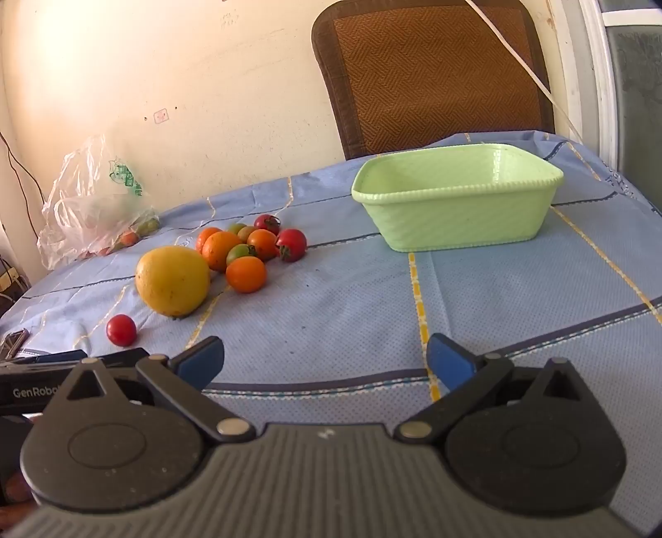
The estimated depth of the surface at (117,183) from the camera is 0.516 metres.
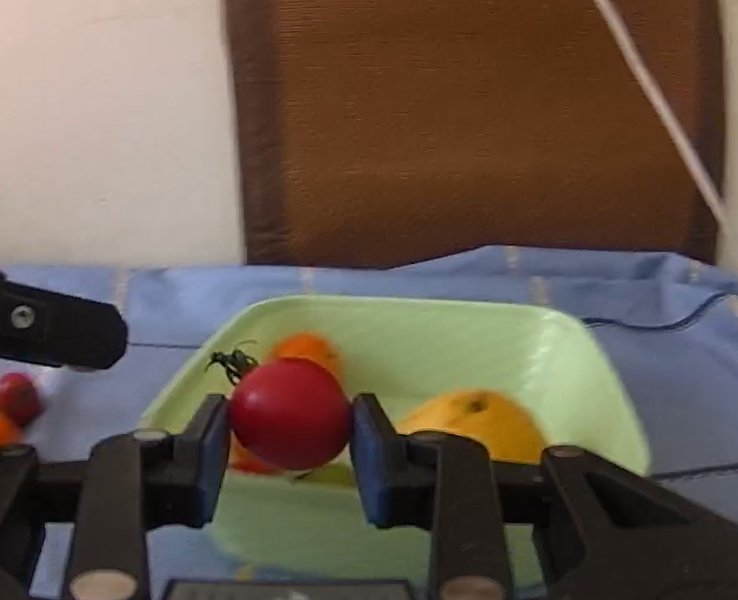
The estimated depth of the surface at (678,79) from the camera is 0.413 metres.
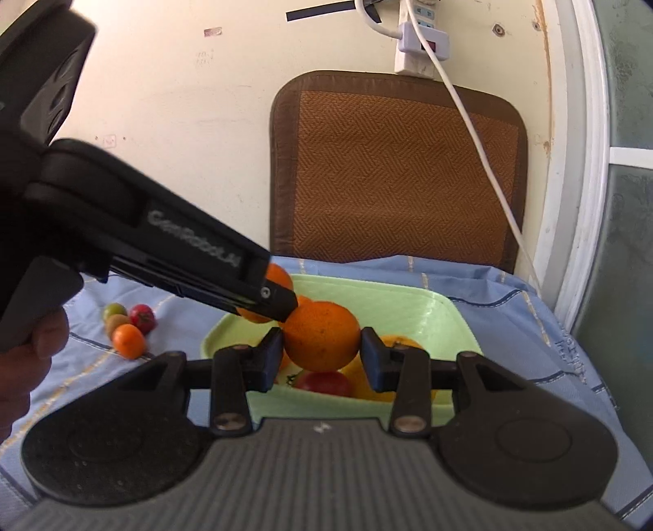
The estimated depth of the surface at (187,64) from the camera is 0.373 metres.
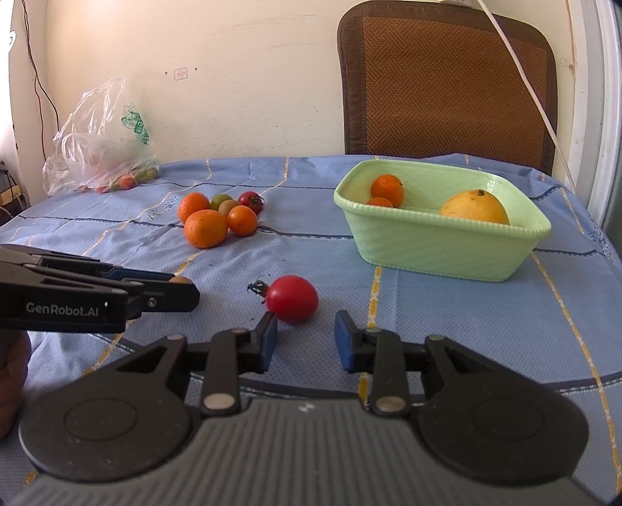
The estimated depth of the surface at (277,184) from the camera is 0.441 metres.
